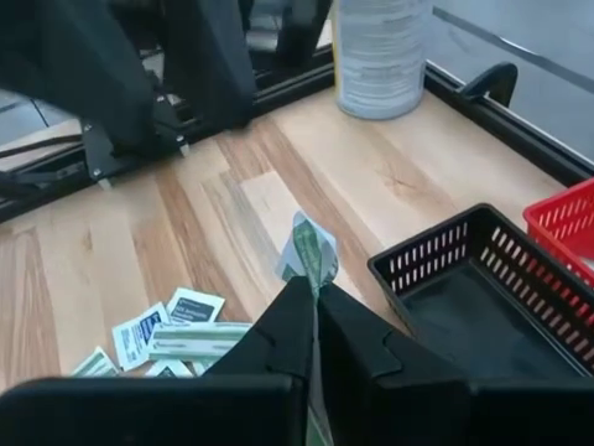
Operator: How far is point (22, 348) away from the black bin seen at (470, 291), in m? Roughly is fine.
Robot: 0.40
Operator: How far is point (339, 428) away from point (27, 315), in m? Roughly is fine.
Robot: 0.40
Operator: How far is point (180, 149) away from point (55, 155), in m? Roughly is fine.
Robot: 0.17
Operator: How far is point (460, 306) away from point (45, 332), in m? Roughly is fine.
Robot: 0.37
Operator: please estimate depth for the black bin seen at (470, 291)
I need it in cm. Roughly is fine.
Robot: 34
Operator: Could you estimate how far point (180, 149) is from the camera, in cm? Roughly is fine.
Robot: 49
